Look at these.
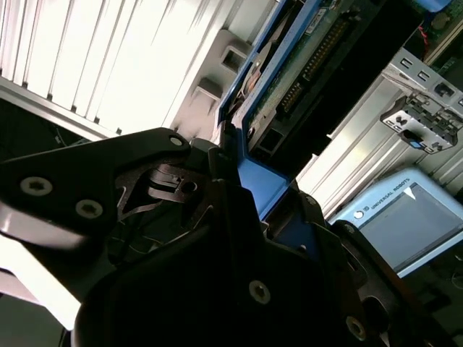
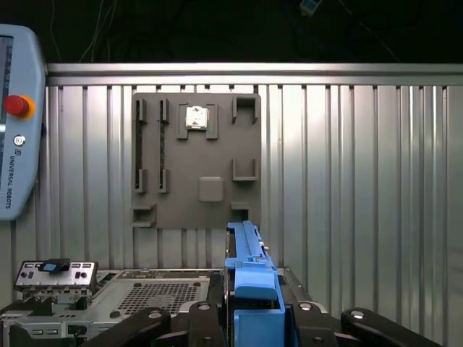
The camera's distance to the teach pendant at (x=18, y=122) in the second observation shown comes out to 0.426 metres.
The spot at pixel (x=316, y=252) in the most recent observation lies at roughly 0.474 metres from the camera.
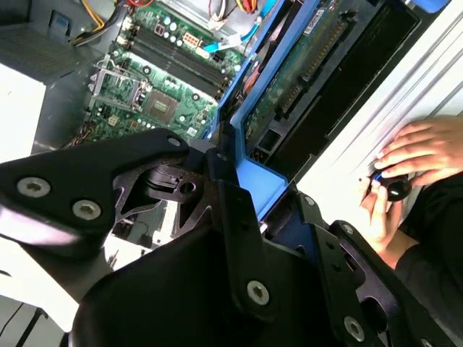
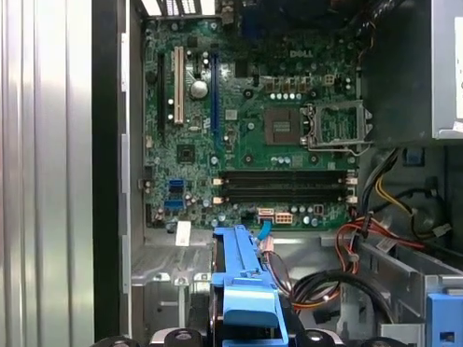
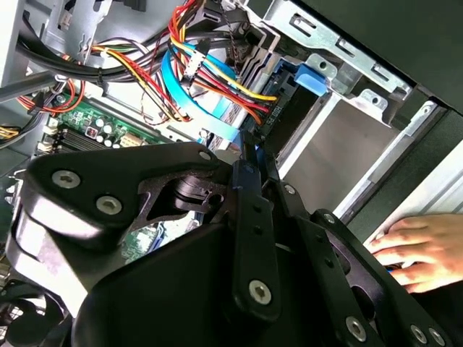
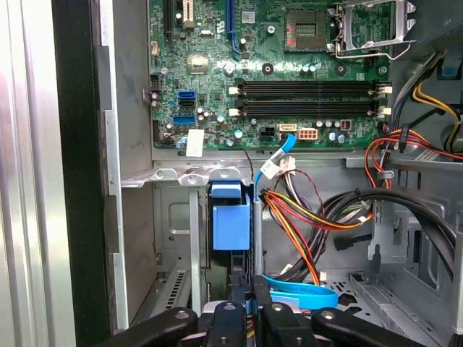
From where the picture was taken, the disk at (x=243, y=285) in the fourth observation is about 0.130 metres away.
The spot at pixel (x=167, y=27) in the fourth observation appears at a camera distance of 0.421 metres.
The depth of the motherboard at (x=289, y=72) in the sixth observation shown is 0.290 metres.
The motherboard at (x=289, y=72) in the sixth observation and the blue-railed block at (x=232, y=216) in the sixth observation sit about 0.191 metres from each other.
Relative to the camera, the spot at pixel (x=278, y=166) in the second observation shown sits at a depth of 0.473 metres.
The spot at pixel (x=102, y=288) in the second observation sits 0.379 metres from the camera.
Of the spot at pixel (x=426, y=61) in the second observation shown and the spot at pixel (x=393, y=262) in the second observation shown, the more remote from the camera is the spot at pixel (x=426, y=61) in the second observation shown.
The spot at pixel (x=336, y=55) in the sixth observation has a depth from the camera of 0.285 metres.
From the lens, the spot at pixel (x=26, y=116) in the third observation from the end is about 0.438 metres away.
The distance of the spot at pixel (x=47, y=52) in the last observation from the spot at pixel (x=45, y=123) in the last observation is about 0.076 metres.
